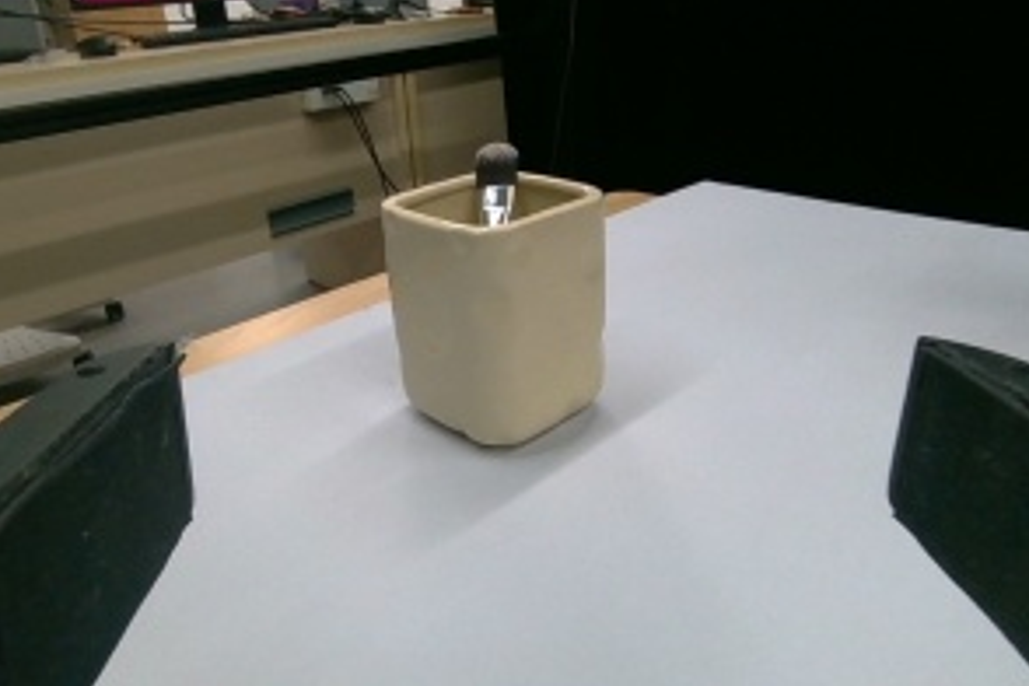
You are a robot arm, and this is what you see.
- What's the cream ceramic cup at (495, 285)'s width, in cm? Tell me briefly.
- Around 9.8 cm across.
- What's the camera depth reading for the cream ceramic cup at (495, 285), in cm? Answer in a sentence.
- The camera is 30.7 cm from the cream ceramic cup at (495, 285).
